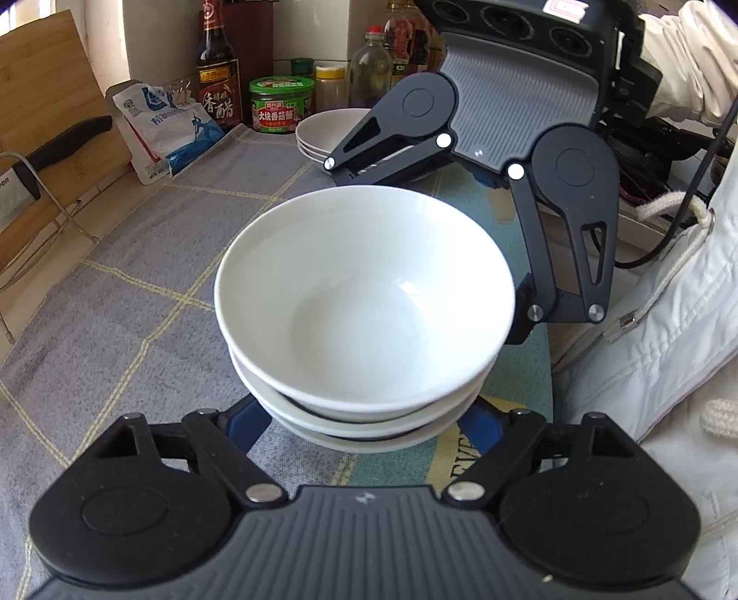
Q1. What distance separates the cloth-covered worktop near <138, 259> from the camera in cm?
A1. Approximately 26.5 cm

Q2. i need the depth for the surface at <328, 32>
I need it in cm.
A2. Approximately 44.8 cm

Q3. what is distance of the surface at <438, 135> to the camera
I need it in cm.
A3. Approximately 15.0 cm

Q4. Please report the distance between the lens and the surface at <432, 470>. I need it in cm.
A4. Approximately 16.5 cm

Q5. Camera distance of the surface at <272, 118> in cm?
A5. Approximately 45.1 cm

